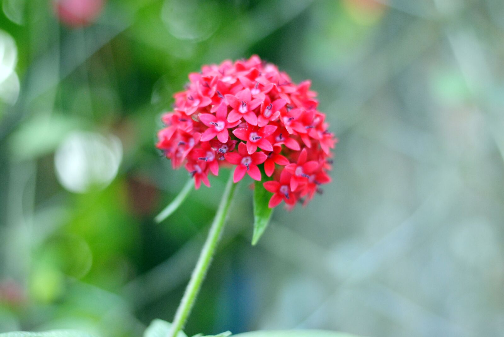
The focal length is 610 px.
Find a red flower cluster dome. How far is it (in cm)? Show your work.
Position in the image: (250, 129)
Edges: (175, 103), (330, 155)
Size in pixels = √((330 − 175)² + (155 − 103)²) = 163 px
Real size ≈ 6.5 cm
Depth = focal length × real size ÷ size in pixels = 610 × 6.5 ÷ 163 = 24.3 cm
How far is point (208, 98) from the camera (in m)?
0.24
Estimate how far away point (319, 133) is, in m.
0.25
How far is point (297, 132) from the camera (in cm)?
24.0
